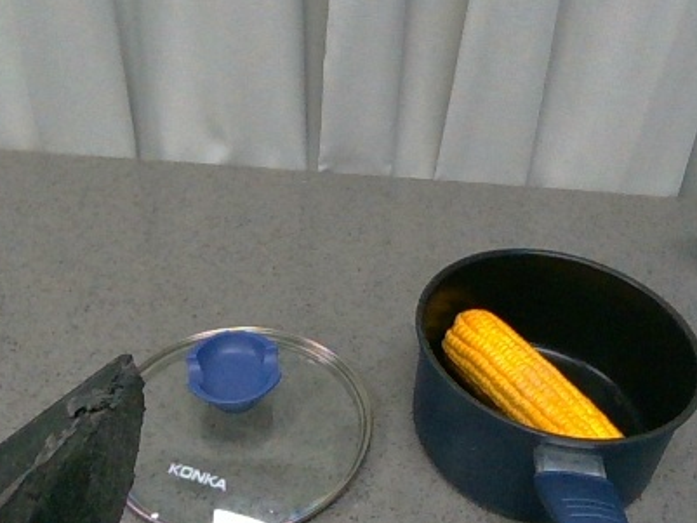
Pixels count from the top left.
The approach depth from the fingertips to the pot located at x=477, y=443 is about 0.20 m.
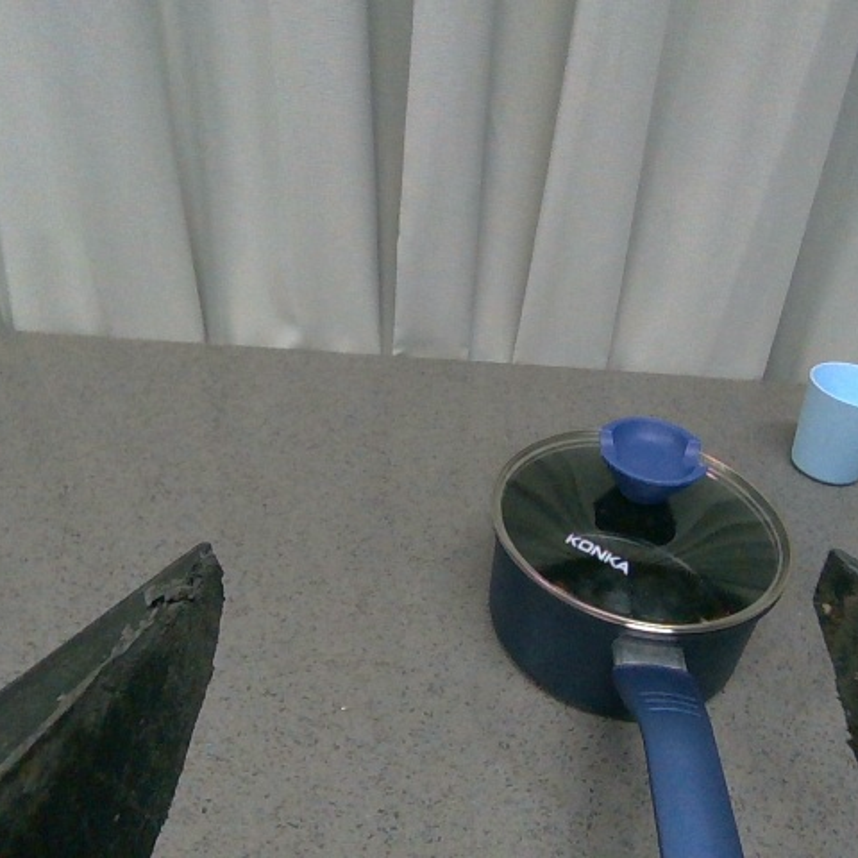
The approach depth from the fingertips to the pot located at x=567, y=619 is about 0.19 m.
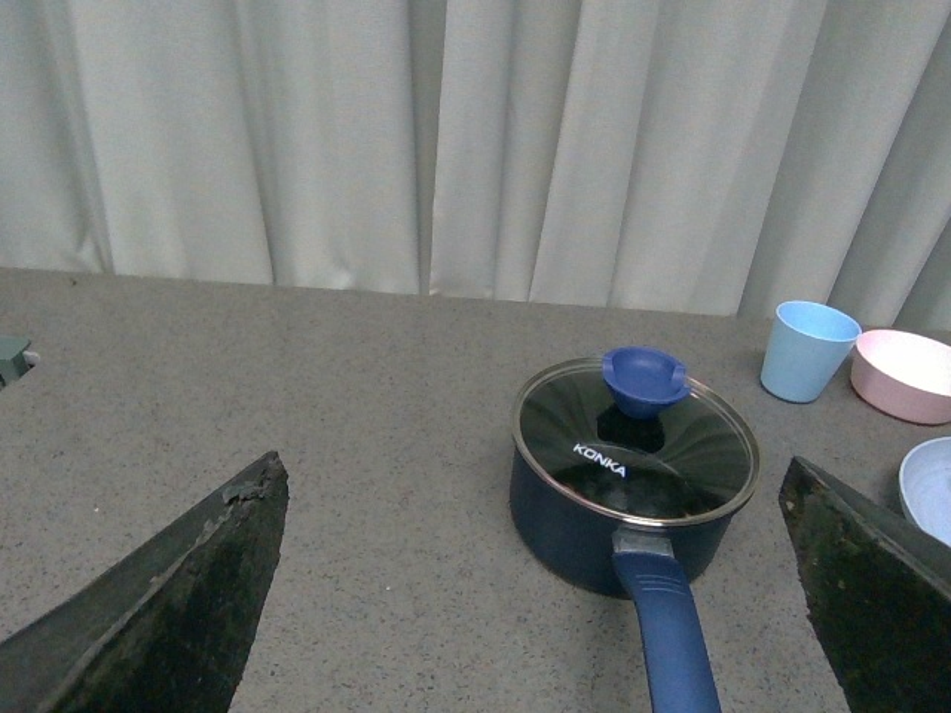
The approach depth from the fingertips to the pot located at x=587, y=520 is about 0.18 m.
